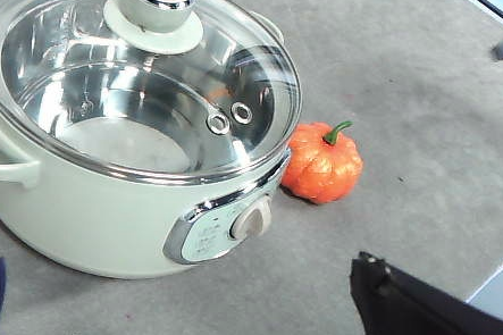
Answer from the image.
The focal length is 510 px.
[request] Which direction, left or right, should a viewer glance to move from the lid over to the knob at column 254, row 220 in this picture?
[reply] right
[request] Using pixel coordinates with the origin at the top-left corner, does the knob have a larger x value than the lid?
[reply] yes
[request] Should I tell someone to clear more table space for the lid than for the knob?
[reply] yes
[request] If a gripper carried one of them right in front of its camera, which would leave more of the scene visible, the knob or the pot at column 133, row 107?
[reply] the knob
